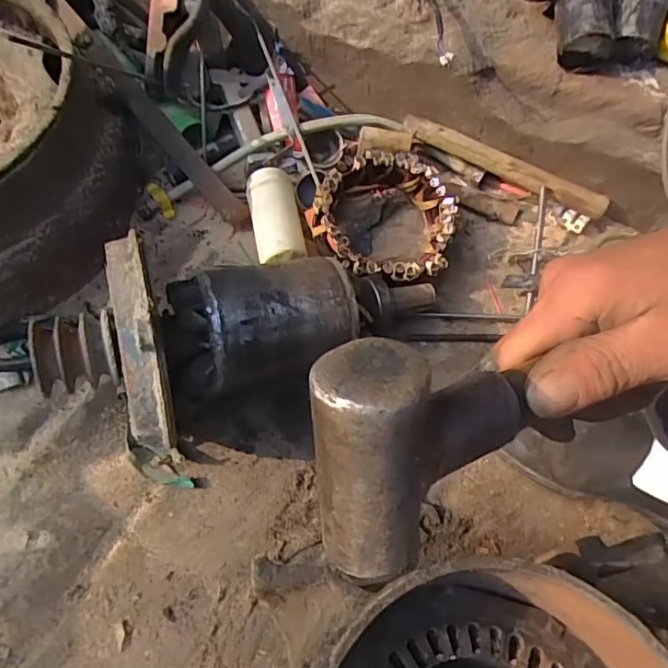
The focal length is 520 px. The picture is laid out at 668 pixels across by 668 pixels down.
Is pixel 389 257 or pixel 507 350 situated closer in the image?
pixel 507 350

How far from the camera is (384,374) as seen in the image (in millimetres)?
167

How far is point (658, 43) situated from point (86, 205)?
634mm

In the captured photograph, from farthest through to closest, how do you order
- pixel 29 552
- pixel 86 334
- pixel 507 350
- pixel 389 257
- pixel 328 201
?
pixel 389 257 > pixel 328 201 > pixel 29 552 > pixel 86 334 > pixel 507 350

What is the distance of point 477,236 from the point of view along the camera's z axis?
2.125 ft

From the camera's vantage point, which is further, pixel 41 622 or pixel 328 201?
pixel 328 201

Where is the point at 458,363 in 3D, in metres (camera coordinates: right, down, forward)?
(0.136, 0.033, 0.569)

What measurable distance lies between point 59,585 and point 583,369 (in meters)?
0.479

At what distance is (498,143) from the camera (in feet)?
2.087

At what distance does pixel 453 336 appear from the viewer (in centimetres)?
57.7

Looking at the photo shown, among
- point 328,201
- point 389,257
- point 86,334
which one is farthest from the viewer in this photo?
point 389,257

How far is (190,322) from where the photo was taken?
443 millimetres

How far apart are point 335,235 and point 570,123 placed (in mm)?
296

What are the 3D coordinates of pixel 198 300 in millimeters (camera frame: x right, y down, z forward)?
(-116, -29, 446)

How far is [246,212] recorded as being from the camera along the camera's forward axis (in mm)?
622

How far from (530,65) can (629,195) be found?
18.9cm

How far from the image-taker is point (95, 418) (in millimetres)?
533

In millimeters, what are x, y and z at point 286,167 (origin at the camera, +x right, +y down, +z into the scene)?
(-62, -217, 680)

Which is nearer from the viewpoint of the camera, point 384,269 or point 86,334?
point 86,334

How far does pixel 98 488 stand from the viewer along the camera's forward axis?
50.3 centimetres

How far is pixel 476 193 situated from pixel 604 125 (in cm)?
15.8

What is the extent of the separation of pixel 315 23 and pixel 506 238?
13.90 inches

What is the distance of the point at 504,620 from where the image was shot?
30.5 cm
